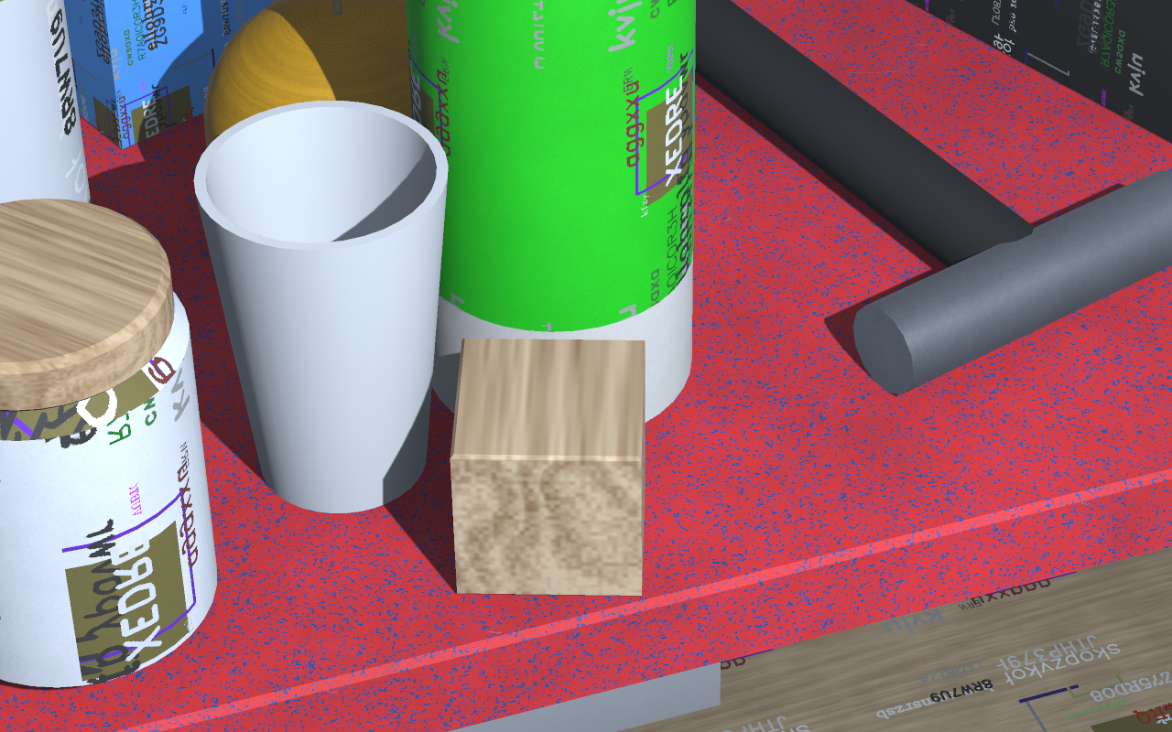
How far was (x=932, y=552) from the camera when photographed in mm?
889

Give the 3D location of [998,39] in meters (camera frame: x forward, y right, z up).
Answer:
(1.058, 0.132, 0.105)

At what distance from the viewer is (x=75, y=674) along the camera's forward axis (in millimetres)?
833

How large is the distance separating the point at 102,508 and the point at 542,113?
0.496ft

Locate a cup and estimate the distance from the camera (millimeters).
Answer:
[332,303], 838 millimeters

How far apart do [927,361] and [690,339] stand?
0.222 ft

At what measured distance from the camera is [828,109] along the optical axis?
3.265 feet

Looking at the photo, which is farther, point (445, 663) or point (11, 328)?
point (445, 663)

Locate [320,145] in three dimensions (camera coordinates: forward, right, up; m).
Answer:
(0.879, -0.071, 0.059)

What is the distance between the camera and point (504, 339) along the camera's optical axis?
873mm

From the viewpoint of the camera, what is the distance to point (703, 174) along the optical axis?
1.01 m

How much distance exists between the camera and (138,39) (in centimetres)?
100.6

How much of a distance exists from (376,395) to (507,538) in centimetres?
5.2

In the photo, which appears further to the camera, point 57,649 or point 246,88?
point 246,88

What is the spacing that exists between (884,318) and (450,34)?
0.516ft

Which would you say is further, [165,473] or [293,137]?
[293,137]

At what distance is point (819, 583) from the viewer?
34.70 inches

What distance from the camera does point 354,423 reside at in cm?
86.9
